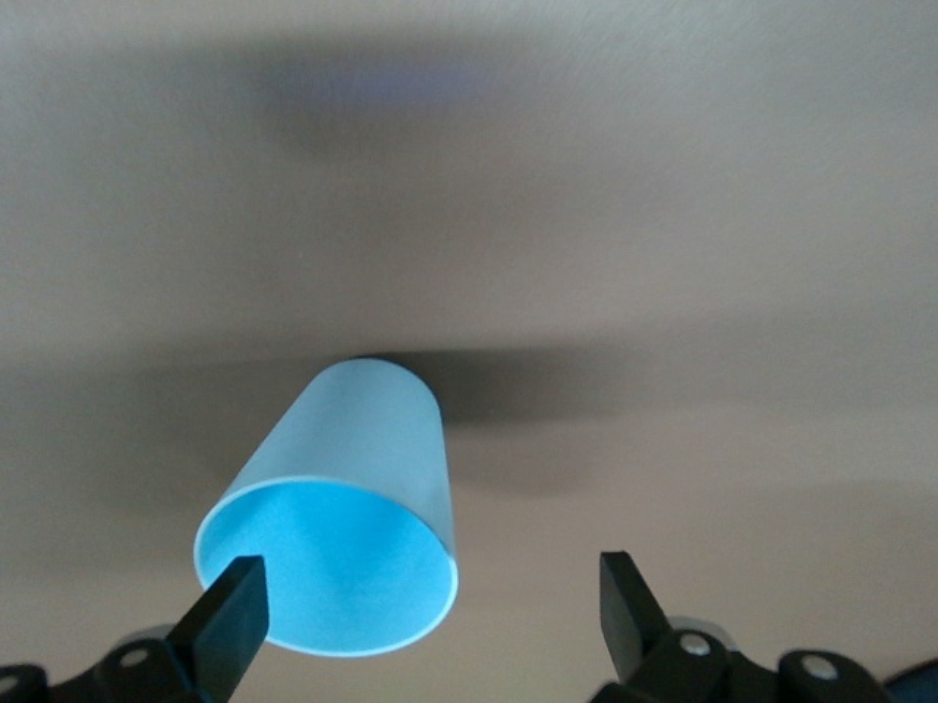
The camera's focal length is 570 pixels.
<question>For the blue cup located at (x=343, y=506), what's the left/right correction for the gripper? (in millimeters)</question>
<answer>41 mm to the left</answer>
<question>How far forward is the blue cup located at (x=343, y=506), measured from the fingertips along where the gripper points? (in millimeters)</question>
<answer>67 mm</answer>
